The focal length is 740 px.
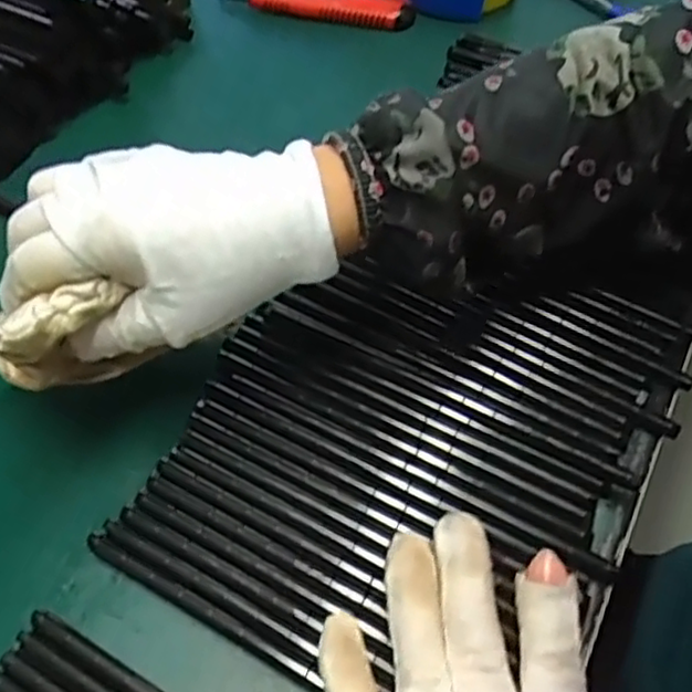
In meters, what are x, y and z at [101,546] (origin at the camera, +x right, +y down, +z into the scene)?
(-0.098, 0.080, 0.293)

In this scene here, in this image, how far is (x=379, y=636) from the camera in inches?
10.69

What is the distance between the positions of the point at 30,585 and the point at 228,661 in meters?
0.089

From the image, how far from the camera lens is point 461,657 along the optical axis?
251mm

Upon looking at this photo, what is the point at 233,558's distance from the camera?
0.947 feet

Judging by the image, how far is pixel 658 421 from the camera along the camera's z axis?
0.319 m

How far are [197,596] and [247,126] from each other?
0.325 meters

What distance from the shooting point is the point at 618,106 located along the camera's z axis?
10.33 inches

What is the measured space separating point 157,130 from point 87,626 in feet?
1.060

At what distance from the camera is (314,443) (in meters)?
0.315

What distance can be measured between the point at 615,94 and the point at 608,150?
20 mm

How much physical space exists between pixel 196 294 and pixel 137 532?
0.344 feet

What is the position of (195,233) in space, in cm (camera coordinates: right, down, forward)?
(-5.3, -3.9, 25.2)

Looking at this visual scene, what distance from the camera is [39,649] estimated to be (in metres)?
0.272

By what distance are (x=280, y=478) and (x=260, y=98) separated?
0.298m

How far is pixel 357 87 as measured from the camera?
49.4 centimetres

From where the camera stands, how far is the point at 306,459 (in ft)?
1.024

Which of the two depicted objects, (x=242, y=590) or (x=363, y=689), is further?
(x=242, y=590)

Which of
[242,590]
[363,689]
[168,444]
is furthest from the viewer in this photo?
[168,444]

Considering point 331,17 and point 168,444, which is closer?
point 168,444

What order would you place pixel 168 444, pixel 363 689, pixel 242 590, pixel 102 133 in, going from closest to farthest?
pixel 363 689, pixel 242 590, pixel 168 444, pixel 102 133

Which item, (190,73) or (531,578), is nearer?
(531,578)

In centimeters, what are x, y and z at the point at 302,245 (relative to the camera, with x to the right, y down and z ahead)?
(-1.6, -3.6, 26.2)
